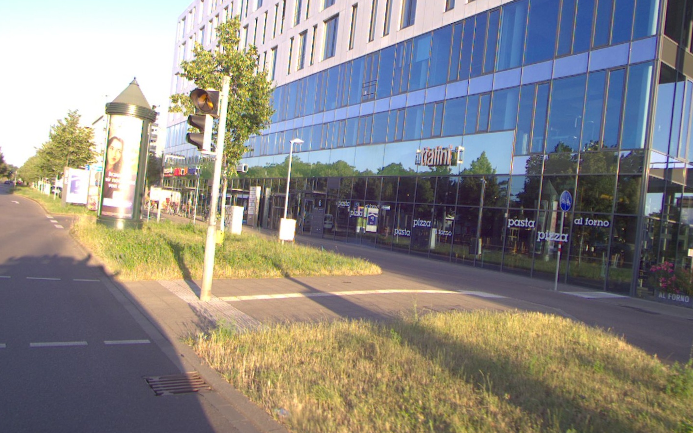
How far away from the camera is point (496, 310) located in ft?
30.1

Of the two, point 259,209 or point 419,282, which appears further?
point 259,209

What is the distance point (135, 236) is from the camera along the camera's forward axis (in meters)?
14.5

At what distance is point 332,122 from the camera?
3033 cm

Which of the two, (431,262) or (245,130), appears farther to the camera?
(431,262)

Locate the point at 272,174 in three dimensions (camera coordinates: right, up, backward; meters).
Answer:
(-5.66, 3.12, -36.57)

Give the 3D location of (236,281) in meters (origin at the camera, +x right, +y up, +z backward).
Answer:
(-2.25, -1.28, -9.70)

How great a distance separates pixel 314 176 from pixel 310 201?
163cm

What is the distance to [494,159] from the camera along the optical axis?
1973cm

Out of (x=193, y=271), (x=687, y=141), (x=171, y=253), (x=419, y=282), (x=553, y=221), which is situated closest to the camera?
(x=193, y=271)

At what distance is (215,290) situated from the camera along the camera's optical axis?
28.1 ft

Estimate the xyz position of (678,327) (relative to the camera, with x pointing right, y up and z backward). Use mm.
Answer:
(6959, -2237, -10093)

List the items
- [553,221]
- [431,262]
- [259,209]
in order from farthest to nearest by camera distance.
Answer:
[259,209] > [553,221] > [431,262]

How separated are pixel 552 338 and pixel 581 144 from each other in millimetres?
11731

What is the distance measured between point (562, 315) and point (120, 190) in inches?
559

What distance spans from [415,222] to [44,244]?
1544 centimetres

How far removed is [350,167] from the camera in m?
28.1

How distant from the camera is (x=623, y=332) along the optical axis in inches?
347

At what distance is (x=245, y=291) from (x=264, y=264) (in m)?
2.86

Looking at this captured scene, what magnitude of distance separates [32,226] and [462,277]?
55.0ft

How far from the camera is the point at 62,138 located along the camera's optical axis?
36650 mm

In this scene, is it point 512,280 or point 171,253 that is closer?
point 171,253

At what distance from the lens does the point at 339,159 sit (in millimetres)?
29104
